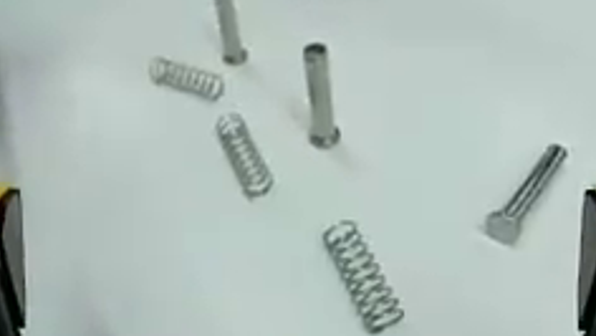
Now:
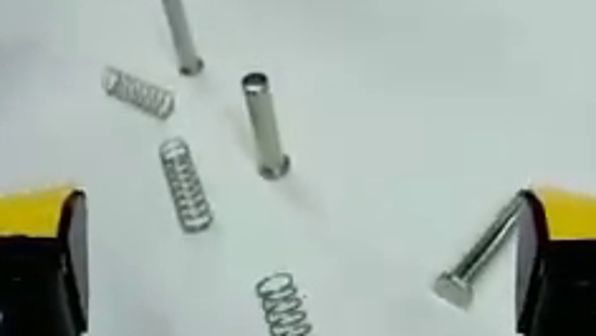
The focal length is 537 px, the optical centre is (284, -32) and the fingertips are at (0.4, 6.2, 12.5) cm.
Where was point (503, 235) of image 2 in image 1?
[546, 178]
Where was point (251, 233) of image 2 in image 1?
[309, 193]
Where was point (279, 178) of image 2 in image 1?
[329, 146]
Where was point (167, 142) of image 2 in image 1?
[223, 118]
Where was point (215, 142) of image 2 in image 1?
[267, 118]
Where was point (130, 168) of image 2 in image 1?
[184, 144]
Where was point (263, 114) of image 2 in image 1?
[320, 86]
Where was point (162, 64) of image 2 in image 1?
[209, 54]
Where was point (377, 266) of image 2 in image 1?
[430, 213]
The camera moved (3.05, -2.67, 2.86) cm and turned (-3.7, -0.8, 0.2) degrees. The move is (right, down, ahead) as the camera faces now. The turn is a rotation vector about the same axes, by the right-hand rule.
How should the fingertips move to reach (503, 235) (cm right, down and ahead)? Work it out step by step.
In image 1: (546, 178)
Lens distortion: too large to triangulate
Depth ≈ 19.2 cm
Right of the camera ≈ 9.2 cm
Down from the camera ≈ 11.2 cm
Offset = (right, down, depth) − fingertips = (9.2, 11.2, 19.2) − (0.4, 6.2, 12.5) = (8.8, 5.0, 6.7) cm
Between the fingers? no
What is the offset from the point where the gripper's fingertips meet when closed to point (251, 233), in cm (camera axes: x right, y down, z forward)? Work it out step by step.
In image 1: (309, 193)
Lens distortion: too large to triangulate
Depth ≈ 21.6 cm
Right of the camera ≈ -1.5 cm
Down from the camera ≈ 11.7 cm
Offset = (right, down, depth) − fingertips = (-1.5, 11.7, 21.6) − (0.4, 6.2, 12.5) = (-1.9, 5.5, 9.1) cm
Between the fingers? no
